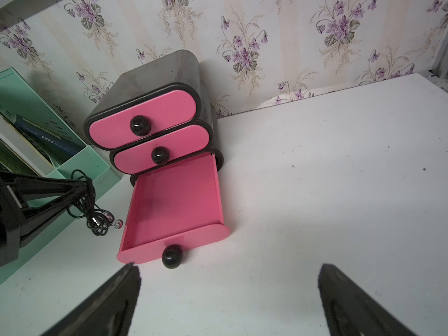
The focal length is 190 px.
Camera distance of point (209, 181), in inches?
Roughly 14.6 in.
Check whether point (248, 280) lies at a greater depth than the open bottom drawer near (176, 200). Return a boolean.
False
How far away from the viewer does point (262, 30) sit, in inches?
Roughly 17.4 in.
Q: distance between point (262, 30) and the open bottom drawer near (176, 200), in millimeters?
Roughly 412 mm.
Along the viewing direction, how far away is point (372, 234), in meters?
Roughly 0.240 m.
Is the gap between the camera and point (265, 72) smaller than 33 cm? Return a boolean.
False
